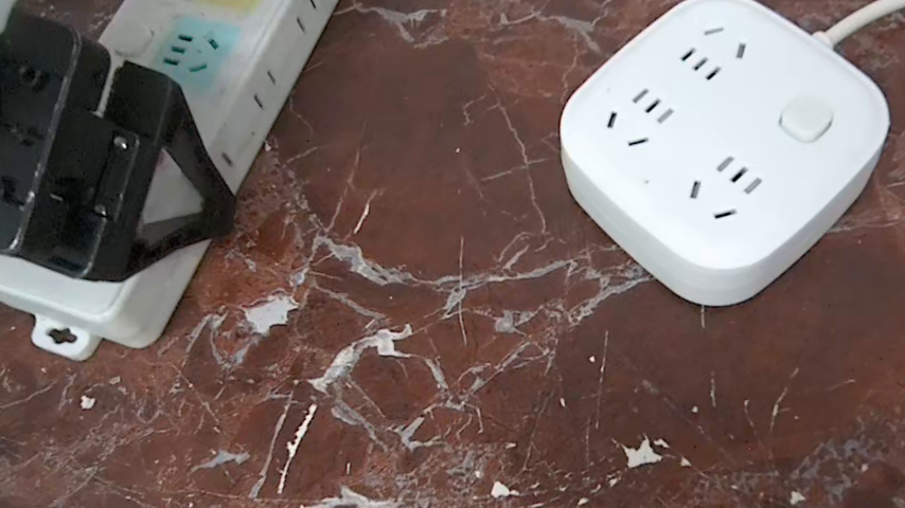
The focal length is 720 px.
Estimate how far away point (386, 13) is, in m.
0.345
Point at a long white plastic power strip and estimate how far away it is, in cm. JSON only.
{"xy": [224, 13], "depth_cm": 31.5}
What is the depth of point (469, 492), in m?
0.251
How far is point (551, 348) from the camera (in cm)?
26.8
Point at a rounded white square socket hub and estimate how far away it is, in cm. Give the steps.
Location: (725, 127)
Endpoints: (627, 44), (819, 236)
Apparent size = √((819 - 627)² + (236 - 44)²) = 272 px
Actual size ≈ 10.1 cm
Distance = focal length · actual size / apparent size = 720 · 10.1 / 272 = 26.7 cm
